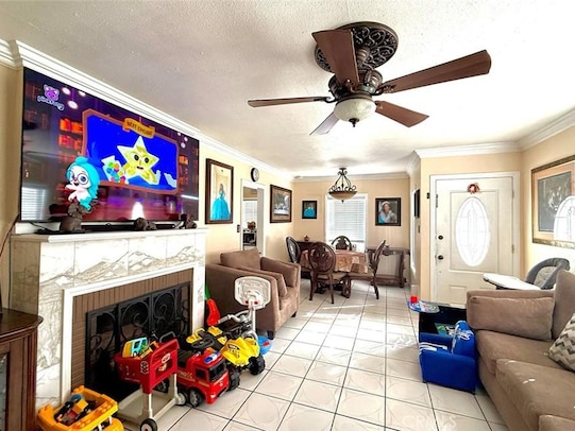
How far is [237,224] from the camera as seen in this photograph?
4.22 meters

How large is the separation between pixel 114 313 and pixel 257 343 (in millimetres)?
1222

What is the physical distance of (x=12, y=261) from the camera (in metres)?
1.61

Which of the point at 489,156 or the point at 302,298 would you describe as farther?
the point at 302,298

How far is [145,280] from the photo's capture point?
7.11 feet

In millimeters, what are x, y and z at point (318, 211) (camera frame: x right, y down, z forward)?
(736, -89, 6492)

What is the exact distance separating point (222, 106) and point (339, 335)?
2765 mm

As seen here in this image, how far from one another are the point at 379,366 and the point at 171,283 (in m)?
2.06

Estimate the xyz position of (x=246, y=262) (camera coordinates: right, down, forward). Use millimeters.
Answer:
(-593, 672, 3800)

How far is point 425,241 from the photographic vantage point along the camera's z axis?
13.1 ft

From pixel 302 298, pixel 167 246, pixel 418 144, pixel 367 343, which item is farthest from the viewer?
pixel 302 298

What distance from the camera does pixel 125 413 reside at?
1825 mm

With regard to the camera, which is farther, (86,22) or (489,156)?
(489,156)

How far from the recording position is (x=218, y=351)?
6.99 ft

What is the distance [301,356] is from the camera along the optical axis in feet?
8.74

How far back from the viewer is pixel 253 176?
463 centimetres

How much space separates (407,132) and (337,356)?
8.43 feet

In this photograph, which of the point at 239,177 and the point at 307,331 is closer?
the point at 307,331

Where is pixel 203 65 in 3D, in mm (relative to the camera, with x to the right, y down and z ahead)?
(-562, -1002, 1779)

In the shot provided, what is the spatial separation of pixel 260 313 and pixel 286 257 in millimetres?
3039

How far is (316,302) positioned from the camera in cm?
446

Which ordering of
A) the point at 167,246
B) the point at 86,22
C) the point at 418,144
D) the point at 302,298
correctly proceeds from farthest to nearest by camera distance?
the point at 302,298, the point at 418,144, the point at 167,246, the point at 86,22

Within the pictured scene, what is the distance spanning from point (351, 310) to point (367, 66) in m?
3.38
